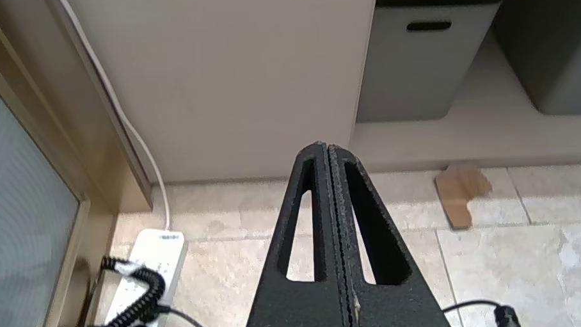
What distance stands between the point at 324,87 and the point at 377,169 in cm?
28.5

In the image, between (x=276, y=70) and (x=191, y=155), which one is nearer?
(x=276, y=70)

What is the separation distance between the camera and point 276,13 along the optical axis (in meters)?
0.58

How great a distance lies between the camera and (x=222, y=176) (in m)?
0.86

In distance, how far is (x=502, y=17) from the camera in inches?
43.11

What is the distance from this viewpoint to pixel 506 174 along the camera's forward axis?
3.002 feet

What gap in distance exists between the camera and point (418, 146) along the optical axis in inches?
35.88

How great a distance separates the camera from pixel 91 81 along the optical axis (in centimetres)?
60.6

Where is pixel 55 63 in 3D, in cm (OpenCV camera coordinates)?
(-31.8, -13.5, 56.7)

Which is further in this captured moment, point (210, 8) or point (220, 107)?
point (220, 107)

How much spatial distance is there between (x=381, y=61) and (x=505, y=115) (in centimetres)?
37.2

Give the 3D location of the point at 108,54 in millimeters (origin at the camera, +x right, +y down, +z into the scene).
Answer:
(-265, -159, 610)

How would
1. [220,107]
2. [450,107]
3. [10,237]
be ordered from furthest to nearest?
[450,107]
[220,107]
[10,237]

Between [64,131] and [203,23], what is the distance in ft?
0.93

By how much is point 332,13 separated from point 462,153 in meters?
0.48

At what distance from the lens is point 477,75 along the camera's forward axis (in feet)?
3.42

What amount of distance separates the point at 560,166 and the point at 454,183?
0.26m

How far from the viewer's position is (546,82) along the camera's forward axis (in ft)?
3.04

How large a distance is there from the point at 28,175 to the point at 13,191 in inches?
1.52

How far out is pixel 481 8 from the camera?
28.37 inches

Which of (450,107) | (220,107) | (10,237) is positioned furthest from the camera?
(450,107)

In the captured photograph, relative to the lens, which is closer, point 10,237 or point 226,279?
point 10,237

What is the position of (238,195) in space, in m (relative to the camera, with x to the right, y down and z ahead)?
(-0.109, 0.067, 0.880)
